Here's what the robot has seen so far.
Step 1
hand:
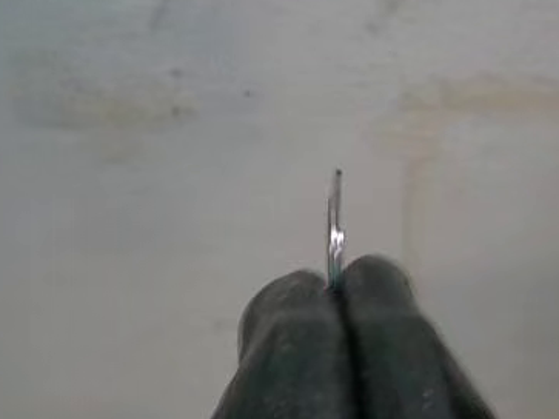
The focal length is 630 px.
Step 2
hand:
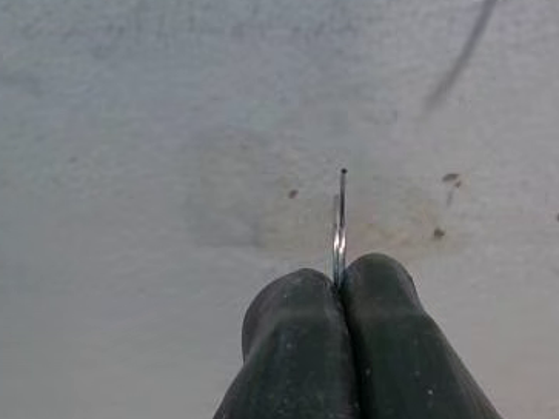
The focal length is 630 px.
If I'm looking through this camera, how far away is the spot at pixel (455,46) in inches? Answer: 9.4
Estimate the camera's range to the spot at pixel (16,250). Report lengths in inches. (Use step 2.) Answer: 11.3
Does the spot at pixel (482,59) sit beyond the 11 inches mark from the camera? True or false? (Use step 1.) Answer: True
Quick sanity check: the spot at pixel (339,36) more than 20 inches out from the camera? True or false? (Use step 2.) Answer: False
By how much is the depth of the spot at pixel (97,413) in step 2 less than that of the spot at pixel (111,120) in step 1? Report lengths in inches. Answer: 6.7
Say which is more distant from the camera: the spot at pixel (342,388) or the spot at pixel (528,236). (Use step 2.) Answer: spot at pixel (528,236)
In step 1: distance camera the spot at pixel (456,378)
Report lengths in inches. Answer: 2.6
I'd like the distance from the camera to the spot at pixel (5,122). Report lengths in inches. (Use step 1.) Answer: 19.2
